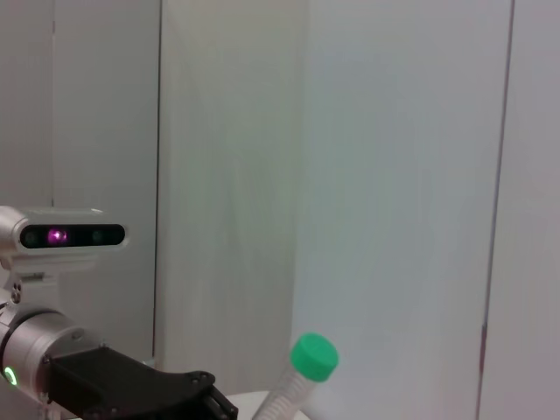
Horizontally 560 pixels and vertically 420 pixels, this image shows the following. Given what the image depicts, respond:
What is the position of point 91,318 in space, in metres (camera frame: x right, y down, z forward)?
(-0.513, 0.281, 1.407)

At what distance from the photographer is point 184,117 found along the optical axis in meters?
1.324

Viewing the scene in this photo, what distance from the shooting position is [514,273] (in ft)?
1.525

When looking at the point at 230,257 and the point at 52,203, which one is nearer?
the point at 230,257

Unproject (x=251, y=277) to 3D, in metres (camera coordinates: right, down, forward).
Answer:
(-0.068, 0.131, 1.043)

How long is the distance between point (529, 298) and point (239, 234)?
0.705 metres

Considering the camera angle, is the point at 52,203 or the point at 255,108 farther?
the point at 52,203

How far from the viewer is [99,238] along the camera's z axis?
1.295 ft

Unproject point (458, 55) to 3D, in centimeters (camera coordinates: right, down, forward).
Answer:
(17.3, -15.7, 53.7)

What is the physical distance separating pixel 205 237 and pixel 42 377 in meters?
0.888

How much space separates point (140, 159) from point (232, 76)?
44.9cm

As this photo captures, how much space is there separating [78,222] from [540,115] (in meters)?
0.376

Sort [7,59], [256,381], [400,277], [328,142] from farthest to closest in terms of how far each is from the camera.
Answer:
[7,59] → [256,381] → [328,142] → [400,277]

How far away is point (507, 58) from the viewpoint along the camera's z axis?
1.570 ft

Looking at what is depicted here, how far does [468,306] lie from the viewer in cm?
51.7

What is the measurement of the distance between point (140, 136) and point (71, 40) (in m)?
0.282

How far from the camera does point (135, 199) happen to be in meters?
1.429

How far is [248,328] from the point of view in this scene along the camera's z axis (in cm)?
105.4

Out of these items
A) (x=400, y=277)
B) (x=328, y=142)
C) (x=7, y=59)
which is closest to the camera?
(x=400, y=277)

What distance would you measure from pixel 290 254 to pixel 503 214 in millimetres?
481

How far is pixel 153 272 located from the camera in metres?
1.471

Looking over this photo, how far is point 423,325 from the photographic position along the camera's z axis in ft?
1.890

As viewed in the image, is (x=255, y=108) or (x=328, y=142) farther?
(x=255, y=108)
